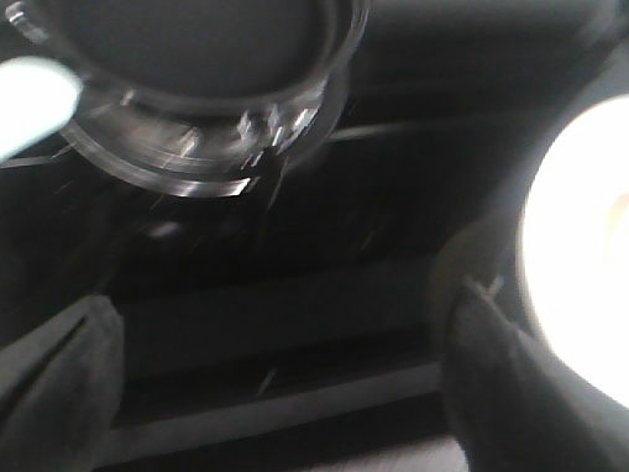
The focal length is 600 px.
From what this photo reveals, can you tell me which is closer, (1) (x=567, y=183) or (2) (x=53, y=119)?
(2) (x=53, y=119)

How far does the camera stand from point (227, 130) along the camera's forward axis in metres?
0.337

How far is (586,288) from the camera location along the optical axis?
311 mm

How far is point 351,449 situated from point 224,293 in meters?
0.098

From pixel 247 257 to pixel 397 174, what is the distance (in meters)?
0.109

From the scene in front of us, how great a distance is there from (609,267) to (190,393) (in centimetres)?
21.9

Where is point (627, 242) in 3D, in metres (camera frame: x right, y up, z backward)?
(0.162, -0.003, -0.322)

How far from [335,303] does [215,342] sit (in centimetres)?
6.7

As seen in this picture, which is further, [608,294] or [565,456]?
[608,294]

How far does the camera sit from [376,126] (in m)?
0.382

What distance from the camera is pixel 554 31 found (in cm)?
45.5

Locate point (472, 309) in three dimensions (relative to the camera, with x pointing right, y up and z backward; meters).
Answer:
(0.026, -0.012, -0.103)

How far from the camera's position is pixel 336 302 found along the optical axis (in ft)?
1.073

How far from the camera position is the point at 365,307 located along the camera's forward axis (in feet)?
1.081

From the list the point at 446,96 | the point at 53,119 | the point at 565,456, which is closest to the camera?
the point at 565,456

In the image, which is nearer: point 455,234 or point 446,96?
point 455,234

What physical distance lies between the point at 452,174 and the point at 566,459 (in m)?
0.316

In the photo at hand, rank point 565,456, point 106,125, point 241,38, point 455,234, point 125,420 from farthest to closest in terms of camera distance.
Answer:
1. point 455,234
2. point 106,125
3. point 241,38
4. point 125,420
5. point 565,456

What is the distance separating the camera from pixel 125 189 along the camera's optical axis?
12.84 inches

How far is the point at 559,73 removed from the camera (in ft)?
1.427

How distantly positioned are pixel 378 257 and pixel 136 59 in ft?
0.544

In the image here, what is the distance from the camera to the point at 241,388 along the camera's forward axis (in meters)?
0.298

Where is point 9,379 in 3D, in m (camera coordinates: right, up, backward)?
(-0.038, -0.018, -0.077)
